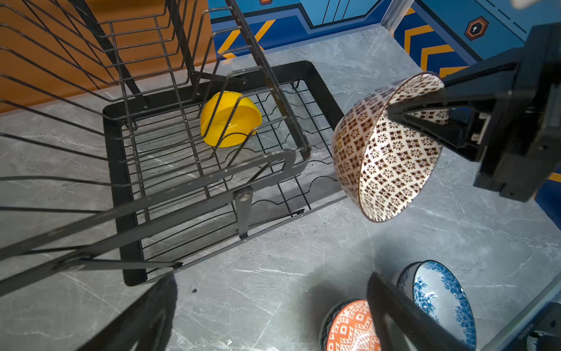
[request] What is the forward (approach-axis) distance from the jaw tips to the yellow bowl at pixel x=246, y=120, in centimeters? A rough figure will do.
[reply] 32 centimeters
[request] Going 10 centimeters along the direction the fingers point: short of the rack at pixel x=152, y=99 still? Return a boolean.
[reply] true
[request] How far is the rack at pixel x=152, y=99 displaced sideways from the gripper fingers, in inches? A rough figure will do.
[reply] 8 inches to the left
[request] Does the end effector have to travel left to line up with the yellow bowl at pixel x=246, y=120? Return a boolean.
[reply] true
